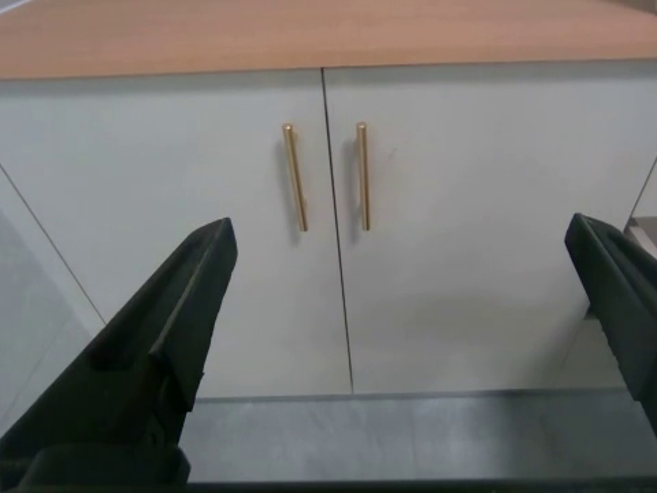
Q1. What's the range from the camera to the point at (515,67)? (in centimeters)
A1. Maybe 44.4 centimeters.

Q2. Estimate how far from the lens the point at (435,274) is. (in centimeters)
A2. 65.7 centimeters, roughly.

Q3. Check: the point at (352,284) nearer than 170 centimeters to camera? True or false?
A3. True.

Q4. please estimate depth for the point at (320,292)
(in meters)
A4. It's roughly 0.692 meters from the lens.

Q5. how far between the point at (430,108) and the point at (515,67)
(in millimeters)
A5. 95 millimeters

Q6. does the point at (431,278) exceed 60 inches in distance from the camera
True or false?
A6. False.

